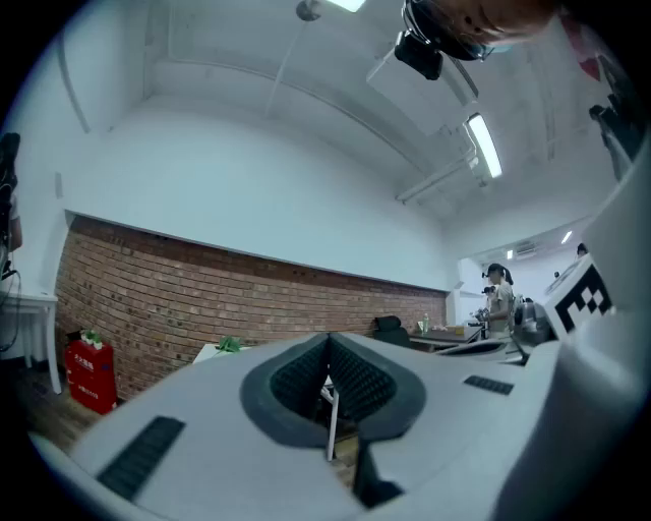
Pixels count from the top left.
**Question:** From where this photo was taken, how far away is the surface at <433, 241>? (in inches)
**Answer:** About 101.6 in.

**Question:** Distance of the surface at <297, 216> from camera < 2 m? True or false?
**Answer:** True.

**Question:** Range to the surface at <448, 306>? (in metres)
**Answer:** About 2.623 m.

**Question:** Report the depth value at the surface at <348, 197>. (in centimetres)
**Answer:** About 161.4 cm.

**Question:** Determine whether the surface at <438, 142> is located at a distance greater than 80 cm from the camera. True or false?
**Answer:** True.

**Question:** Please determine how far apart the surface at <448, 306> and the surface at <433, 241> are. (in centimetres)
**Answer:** About 141.0 cm.

